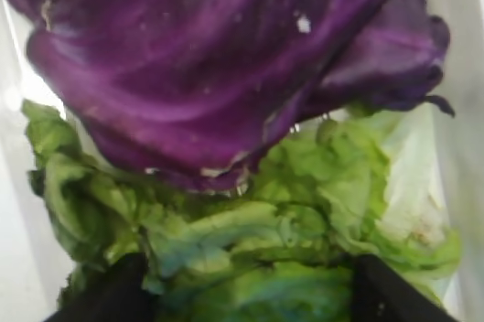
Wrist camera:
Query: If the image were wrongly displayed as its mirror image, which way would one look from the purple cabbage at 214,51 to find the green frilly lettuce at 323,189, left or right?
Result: left
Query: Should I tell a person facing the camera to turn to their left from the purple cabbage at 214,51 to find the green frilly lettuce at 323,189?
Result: yes
